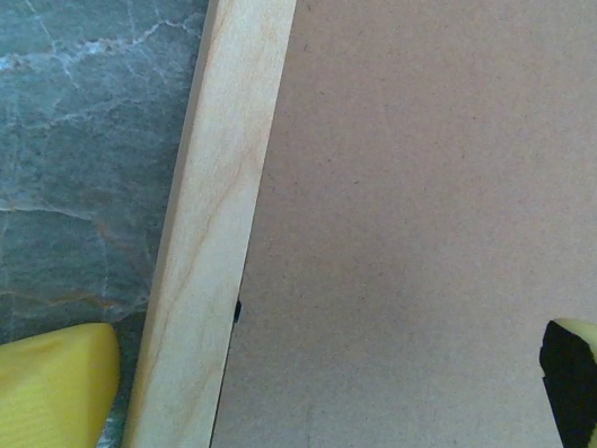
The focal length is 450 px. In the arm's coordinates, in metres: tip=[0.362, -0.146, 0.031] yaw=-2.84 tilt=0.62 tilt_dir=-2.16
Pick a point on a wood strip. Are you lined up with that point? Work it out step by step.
Wood strip: pixel (177, 386)
Spot straight below the gripper: (304, 320)
Offset right in the image ≈ -0.030 m
Offset up in the image ≈ -0.009 m
Image right, in the arm's axes = (cos(yaw), sin(yaw)) = (cos(-2.84), sin(-2.84)) = (-0.955, -0.297)
Image up, in the arm's axes = (-sin(yaw), cos(yaw)) = (0.297, -0.955)
Move = offset right · image right + offset up · image up = -0.030 · (-0.955, -0.297) + (-0.009) · (0.297, -0.955) = (0.026, 0.018) m
Target = tip + move = (0.362, -0.146) + (0.026, 0.018) = (0.388, -0.128) m
Distance to move = √(0.026² + 0.018²) = 0.032 m
Lined up (within 0.02 m)? 0.032 ≥ 0.02, so no
